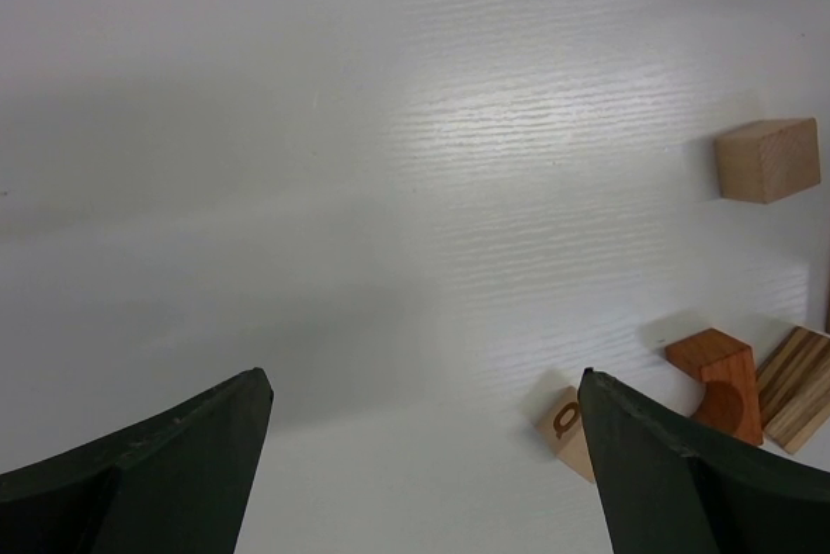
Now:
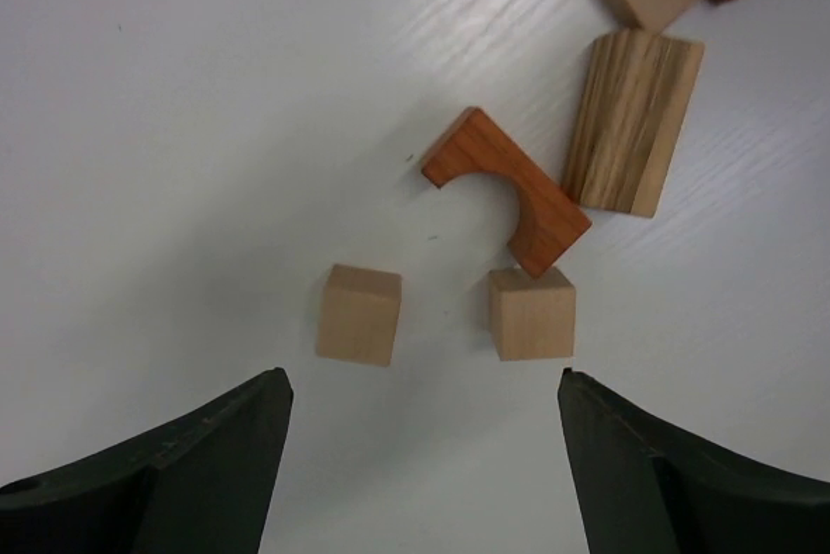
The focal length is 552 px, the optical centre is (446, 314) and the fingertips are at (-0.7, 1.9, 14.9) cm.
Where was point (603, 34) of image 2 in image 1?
[811, 330]
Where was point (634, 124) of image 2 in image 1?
[816, 397]
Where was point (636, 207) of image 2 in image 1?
[788, 446]
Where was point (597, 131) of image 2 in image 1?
[793, 390]
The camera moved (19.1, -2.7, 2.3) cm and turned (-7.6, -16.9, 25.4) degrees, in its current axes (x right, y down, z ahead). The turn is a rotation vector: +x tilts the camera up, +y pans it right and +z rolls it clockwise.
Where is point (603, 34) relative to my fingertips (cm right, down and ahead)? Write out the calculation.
In image 1: (811, 330)
Lens distortion: small
Corrected for the turn = (811, 330) rotated by (7.6, 16.9, -25.4) degrees = (1063, -4)
Disparity in x = 1063 - 603 = 460 px
Pixels from centre = 1063 - 446 = 617 px
Depth = (focal length * move right - pixels from centre * move ahead) / disparity = (552 * 19.1 - 617 * 2.3) / 460 = (10543.2 - 1419.1) / 460 = 9124.1 / 460 = 19.8 cm
Right of the camera = (x - centre x) * depth / focal length = (603 - 446) * 19.8 / 552 = 5.6 cm
Down from the camera = (y - centre y) * depth / focal length = (34 - 314) * 19.8 / 552 = -10.0 cm
Offset = (right, down, depth) - fingertips = (5.6, -10.0, 19.8) - (-0.7, 1.9, 14.9) = (6.3, -11.9, 4.9) cm
Between the fingers? no
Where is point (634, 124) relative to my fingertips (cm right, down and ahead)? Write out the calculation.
In image 1: (816, 397)
Lens distortion: small
Corrected for the turn = (816, 397) rotated by (7.6, 16.9, -25.4) degrees = (1104, 75)
Disparity in x = 1104 - 634 = 470 px
Pixels from centre = 1104 - 446 = 658 px
Depth = (focal length * move right - pixels from centre * move ahead) / disparity = (552 * 19.1 - 658 * 2.3) / 470 = (10543.2 - 1513.4) / 470 = 9029.8 / 470 = 19.2 cm
Right of the camera = (x - centre x) * depth / focal length = (634 - 446) * 19.2 / 552 = 6.5 cm
Down from the camera = (y - centre y) * depth / focal length = (124 - 314) * 19.2 / 552 = -6.6 cm
Offset = (right, down, depth) - fingertips = (6.5, -6.6, 19.2) - (-0.7, 1.9, 14.9) = (7.2, -8.5, 4.3) cm
Between the fingers? no
